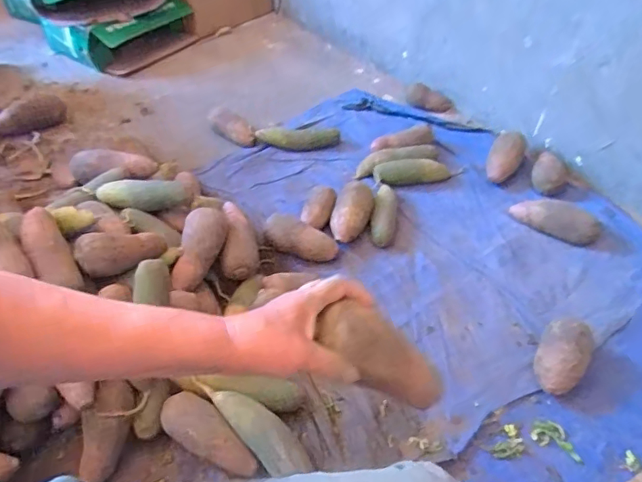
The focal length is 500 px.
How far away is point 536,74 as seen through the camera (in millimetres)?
1159

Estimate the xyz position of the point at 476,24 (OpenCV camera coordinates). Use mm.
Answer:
(376, -525, 1242)

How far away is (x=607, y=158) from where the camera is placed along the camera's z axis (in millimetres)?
1109

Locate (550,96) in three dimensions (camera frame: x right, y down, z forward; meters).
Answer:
(0.513, -0.324, 1.154)

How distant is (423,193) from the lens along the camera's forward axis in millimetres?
1162

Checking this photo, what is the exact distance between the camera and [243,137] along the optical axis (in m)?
1.251

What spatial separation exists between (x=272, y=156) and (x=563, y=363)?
77.4cm

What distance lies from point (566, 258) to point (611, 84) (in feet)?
1.194

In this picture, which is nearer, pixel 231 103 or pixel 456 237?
pixel 456 237

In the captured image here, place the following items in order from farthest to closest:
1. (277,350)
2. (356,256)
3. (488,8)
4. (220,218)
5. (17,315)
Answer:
(488,8) → (356,256) → (220,218) → (277,350) → (17,315)

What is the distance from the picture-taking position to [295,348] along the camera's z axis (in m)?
0.389

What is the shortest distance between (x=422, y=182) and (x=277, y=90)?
0.572 m

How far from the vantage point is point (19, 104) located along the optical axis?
48.74 inches

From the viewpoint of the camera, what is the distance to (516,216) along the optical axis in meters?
1.098

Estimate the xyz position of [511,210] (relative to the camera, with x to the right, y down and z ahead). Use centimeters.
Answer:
(41.1, -6.5, 110.6)

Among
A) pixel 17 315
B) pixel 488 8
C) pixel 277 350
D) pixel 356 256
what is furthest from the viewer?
pixel 488 8

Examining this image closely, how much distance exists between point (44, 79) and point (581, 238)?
1.468m

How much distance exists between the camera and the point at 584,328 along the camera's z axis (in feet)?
2.882

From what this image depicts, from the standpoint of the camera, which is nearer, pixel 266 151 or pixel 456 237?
pixel 456 237

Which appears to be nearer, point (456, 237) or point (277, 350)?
point (277, 350)

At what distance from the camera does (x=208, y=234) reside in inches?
35.36

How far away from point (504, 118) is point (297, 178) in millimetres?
531

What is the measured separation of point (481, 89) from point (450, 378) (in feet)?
2.520
